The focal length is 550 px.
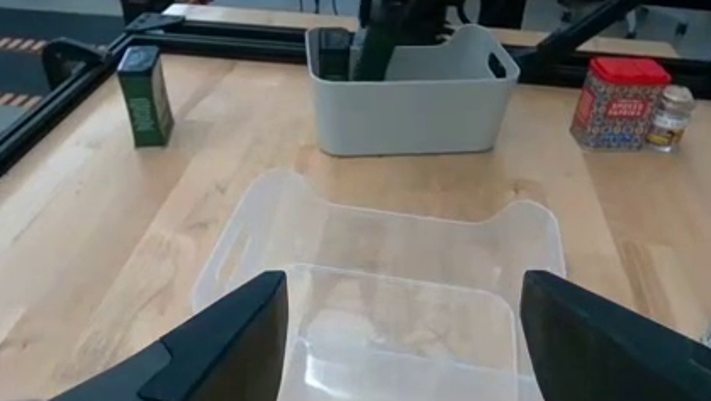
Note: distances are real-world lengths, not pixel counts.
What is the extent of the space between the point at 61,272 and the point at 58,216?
0.070 metres

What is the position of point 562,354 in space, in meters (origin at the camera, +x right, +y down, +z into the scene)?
(0.033, 0.025, 0.088)

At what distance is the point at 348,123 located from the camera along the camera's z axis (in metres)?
0.502

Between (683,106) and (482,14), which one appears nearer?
(683,106)

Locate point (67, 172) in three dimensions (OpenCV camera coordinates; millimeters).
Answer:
(-263, -25, 496)

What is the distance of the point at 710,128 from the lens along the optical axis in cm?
60.2

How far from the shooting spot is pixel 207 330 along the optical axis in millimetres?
79

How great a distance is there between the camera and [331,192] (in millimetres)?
489

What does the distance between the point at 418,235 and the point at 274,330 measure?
35.2 cm

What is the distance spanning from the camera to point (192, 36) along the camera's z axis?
0.715 meters

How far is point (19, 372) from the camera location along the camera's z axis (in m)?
0.332

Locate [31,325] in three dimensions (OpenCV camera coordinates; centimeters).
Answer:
(-21.6, 8.3, 36.0)

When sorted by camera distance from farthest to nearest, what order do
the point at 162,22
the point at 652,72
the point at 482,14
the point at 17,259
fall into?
1. the point at 482,14
2. the point at 162,22
3. the point at 652,72
4. the point at 17,259

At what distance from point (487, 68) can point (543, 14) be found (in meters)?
0.465

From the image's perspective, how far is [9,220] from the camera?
442 mm

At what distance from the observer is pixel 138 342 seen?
0.354m

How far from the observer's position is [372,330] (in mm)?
369

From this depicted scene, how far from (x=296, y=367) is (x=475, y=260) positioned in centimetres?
16.5

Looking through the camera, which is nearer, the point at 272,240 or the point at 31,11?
the point at 272,240

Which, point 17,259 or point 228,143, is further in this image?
point 228,143

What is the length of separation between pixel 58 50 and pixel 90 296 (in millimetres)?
384

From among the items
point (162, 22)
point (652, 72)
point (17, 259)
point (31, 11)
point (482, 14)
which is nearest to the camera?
point (17, 259)

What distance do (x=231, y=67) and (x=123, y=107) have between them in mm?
149
